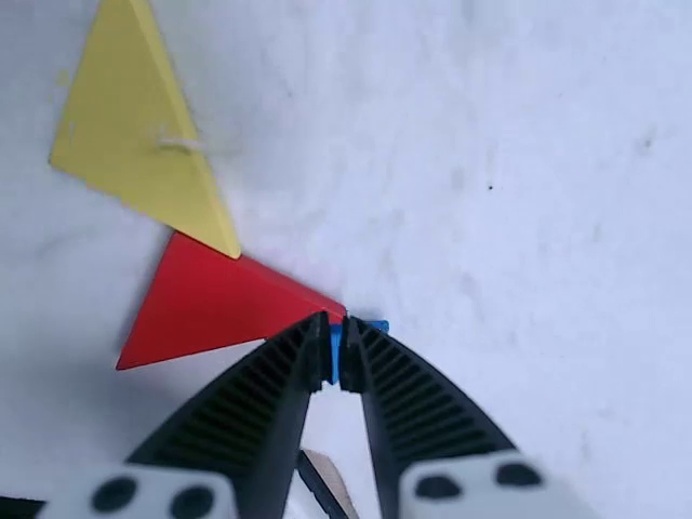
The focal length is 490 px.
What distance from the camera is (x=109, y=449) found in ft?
0.731

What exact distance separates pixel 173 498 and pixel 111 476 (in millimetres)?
11

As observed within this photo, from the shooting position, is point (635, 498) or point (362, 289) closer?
point (362, 289)

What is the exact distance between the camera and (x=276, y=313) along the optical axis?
0.589 feet

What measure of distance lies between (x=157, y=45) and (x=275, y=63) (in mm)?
36

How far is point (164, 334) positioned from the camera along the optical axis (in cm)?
18.5

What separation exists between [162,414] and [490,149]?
0.569 ft

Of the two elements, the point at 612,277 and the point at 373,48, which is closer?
the point at 373,48

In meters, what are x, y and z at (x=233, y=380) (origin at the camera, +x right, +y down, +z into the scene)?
(-0.026, 0.025, 0.102)

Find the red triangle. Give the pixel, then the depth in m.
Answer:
(217, 308), 0.180 m

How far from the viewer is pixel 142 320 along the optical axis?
0.183m

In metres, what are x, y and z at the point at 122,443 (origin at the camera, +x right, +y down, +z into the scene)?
(-0.106, 0.083, 0.221)

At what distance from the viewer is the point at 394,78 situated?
15.3cm

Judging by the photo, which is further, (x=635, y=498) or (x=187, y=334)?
(x=635, y=498)

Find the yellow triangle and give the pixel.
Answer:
[135, 142]

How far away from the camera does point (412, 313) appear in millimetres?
186

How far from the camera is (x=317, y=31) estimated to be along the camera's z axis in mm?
149

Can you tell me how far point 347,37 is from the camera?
149mm

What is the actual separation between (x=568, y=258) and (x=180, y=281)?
5.48 inches
